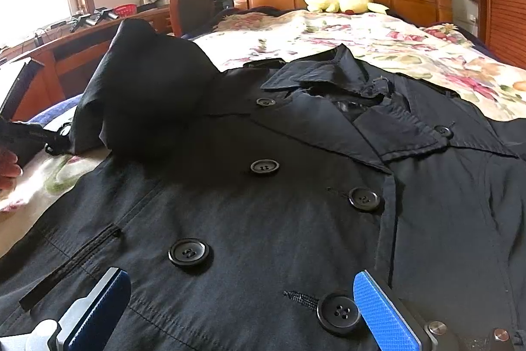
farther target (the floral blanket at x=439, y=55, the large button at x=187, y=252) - The floral blanket.
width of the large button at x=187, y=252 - 26 millimetres.
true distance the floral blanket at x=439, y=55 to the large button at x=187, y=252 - 847 millimetres.
